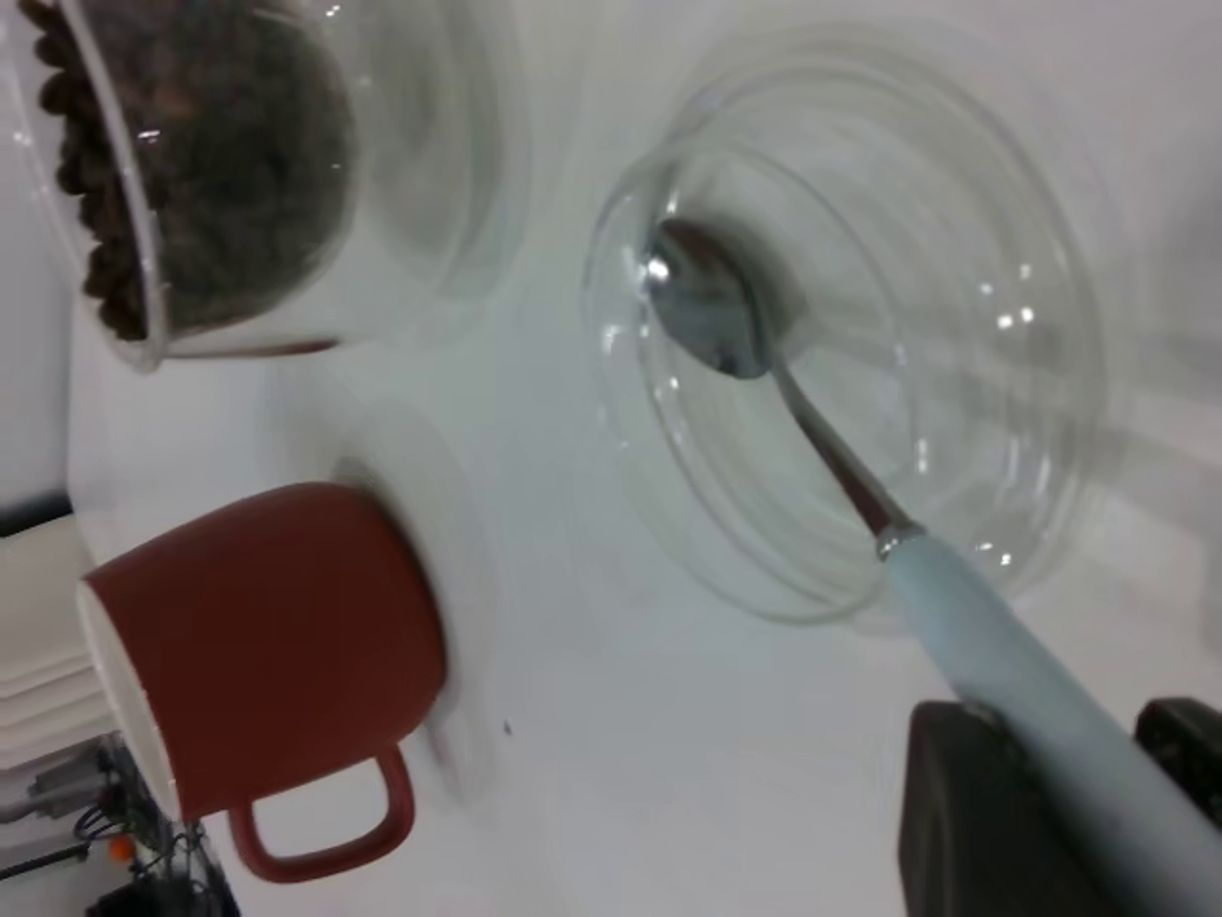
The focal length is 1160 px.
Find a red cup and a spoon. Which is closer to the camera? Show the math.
Red cup: at (264, 639), depth ≈ 33.1 cm
Spoon: at (715, 287), depth ≈ 19.8 cm
Compare the depths: 19.8 < 33.1
Closer: spoon
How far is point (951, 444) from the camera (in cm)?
17.3
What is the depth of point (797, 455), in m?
0.201
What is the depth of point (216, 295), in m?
0.220
